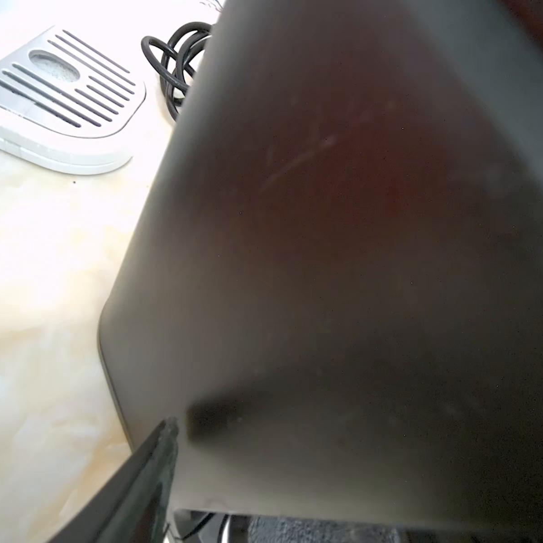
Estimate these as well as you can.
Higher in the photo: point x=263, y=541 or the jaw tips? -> The jaw tips
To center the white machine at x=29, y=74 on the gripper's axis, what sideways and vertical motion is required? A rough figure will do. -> Left 16 centimetres, up 10 centimetres
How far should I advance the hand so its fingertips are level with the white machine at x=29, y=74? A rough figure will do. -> Around 15 centimetres
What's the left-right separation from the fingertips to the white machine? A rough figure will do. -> Left 16 centimetres
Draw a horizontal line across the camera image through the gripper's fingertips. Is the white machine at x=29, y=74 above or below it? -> Above
